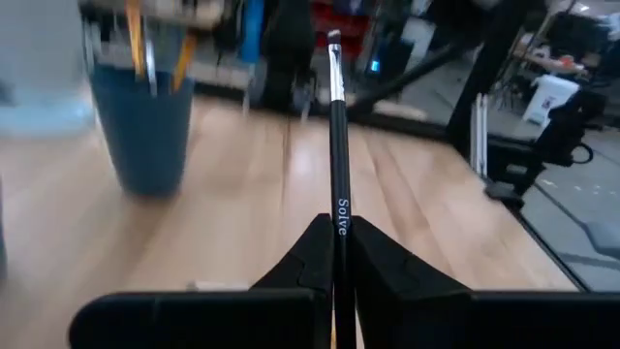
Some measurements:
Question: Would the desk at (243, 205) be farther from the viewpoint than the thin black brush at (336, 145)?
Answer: Yep.

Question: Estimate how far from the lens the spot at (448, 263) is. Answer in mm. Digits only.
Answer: 334

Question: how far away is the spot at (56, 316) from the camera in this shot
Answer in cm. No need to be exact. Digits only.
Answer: 21

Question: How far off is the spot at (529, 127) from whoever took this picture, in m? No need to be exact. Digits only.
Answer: 3.75

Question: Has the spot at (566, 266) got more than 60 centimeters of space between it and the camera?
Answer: Nope.

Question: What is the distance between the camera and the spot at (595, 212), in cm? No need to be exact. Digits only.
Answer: 218

